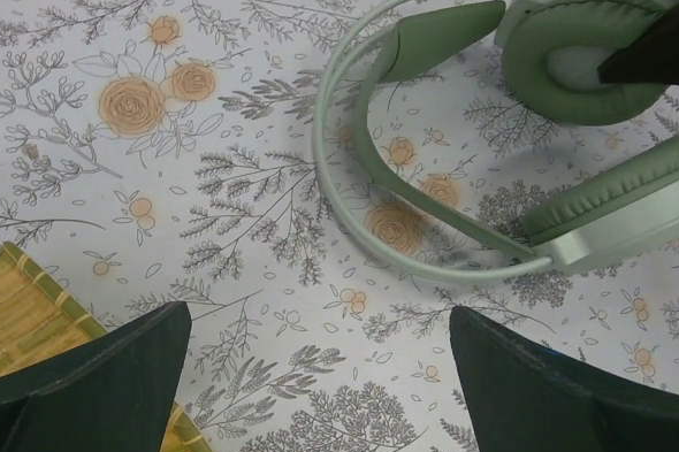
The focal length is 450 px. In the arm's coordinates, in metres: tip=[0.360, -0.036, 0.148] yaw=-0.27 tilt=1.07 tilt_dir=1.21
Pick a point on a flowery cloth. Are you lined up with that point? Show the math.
Flowery cloth: pixel (138, 109)
Spot straight below the gripper: (284, 328)
Gap right in the image ≈ -0.094 m
Gap up in the image ≈ 0.134 m
Image right, in the arm's axes = (cos(yaw), sin(yaw)) = (cos(-0.27), sin(-0.27)) = (0.964, -0.267)
Image up, in the arm's axes = (-sin(yaw), cos(yaw)) = (0.267, 0.964)
Move = gap right × image right + gap up × image up = -0.094 × (0.964, -0.267) + 0.134 × (0.267, 0.964) = (-0.055, 0.154) m
Target = tip + move = (0.360, -0.036) + (-0.055, 0.154) = (0.305, 0.118) m
Distance to move = √((-0.055)² + 0.154²) = 0.164 m
Lined up (within 0.02 m)? 0.164 ≥ 0.02, so no
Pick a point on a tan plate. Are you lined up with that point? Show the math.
Tan plate: pixel (21, 319)
Spot straight below the gripper: (284, 328)
Gap right in the image ≈ -0.137 m
Gap up in the image ≈ 0.001 m
Image right, in the arm's axes = (cos(yaw), sin(yaw)) = (cos(-0.27), sin(-0.27)) = (0.964, -0.267)
Image up, in the arm's axes = (-sin(yaw), cos(yaw)) = (0.267, 0.964)
Move = gap right × image right + gap up × image up = -0.137 × (0.964, -0.267) + 0.001 × (0.267, 0.964) = (-0.132, 0.038) m
Target = tip + move = (0.360, -0.036) + (-0.132, 0.038) = (0.228, 0.002) m
Distance to move = √((-0.132)² + 0.038²) = 0.137 m
Lined up (within 0.02 m)? 0.137 ≥ 0.02, so no
